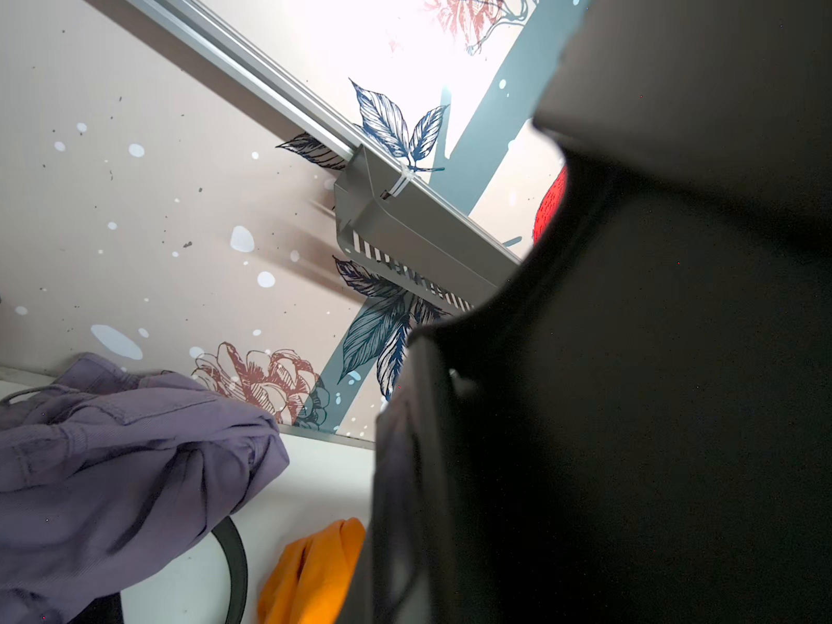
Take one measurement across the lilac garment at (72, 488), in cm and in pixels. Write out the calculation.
Physical span ~ 17.7 cm
Opposite edges: (25, 401), (126, 587)
Span in the image = sqrt((126 - 25)**2 + (587 - 401)**2) = 212 px
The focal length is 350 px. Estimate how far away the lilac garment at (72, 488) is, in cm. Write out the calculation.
Depth = focal length * physical span / span in the image = 350 * 17.7 / 212 = 29.2 cm
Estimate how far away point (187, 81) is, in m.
0.360
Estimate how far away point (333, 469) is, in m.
0.572
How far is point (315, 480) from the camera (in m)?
0.536
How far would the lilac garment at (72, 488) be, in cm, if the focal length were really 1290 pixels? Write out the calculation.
Depth = focal length * physical span / span in the image = 1290 * 17.7 / 212 = 107.7 cm
